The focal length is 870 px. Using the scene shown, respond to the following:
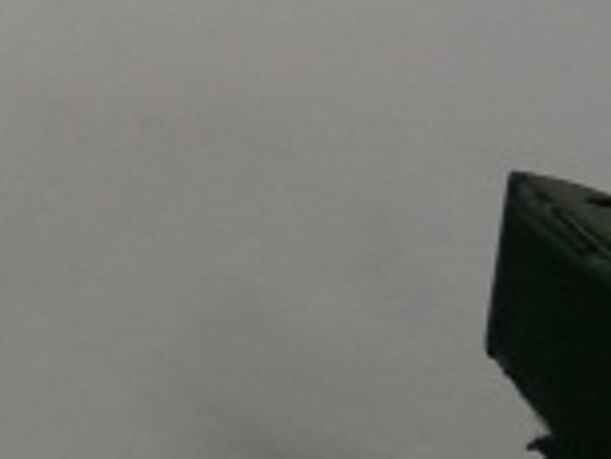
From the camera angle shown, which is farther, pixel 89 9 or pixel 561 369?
pixel 89 9

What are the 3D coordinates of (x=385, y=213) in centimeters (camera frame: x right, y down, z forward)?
(1.4, -0.3, 16.7)

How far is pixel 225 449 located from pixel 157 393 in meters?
0.014

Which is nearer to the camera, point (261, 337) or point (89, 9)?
point (261, 337)

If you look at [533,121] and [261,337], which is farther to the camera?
[533,121]

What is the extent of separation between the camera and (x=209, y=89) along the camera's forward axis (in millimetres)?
179

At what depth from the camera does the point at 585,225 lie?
0.090 meters

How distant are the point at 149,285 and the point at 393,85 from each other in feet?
0.228

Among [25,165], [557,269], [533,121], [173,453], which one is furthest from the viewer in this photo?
[533,121]

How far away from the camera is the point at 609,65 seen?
197mm

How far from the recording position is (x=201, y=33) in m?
0.188

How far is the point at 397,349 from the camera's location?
152 millimetres

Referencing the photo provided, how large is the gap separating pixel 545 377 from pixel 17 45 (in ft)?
0.438

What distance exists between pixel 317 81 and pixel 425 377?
0.219 feet

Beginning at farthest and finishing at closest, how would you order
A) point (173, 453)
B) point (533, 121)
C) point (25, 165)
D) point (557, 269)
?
point (533, 121) > point (25, 165) > point (173, 453) > point (557, 269)

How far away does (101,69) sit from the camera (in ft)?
0.586

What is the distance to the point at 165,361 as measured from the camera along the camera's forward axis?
0.144m

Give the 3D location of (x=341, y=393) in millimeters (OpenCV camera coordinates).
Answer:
(5, 26, 146)

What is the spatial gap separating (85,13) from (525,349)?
0.131 meters

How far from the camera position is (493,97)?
0.187 m

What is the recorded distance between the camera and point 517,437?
0.480 ft

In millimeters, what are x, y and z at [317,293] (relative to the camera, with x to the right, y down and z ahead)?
(1, 11, 156)

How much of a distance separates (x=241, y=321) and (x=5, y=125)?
0.063 m
